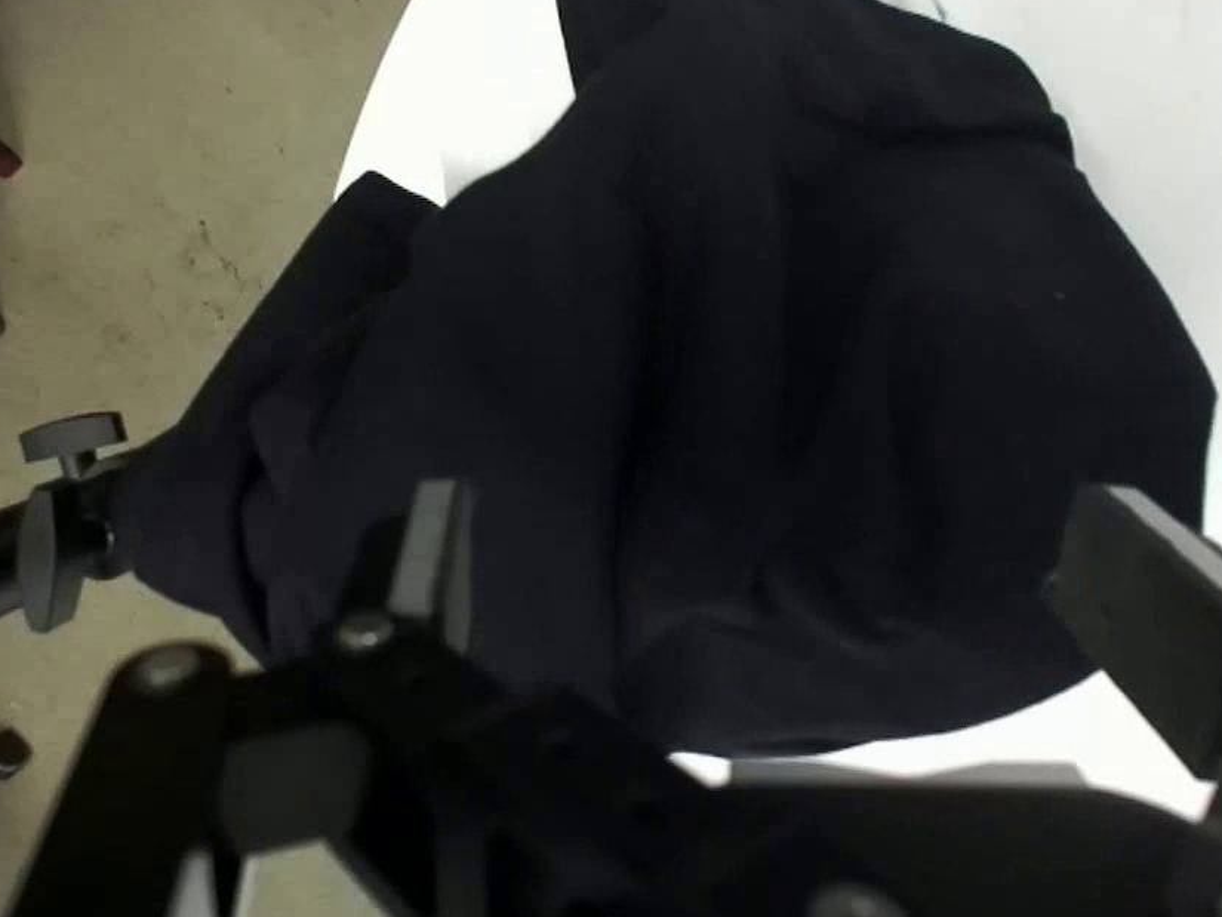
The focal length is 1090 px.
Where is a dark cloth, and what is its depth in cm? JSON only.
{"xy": [775, 337], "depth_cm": 21.3}
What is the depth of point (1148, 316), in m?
0.238
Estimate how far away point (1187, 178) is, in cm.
42.1
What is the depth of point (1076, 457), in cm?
21.7
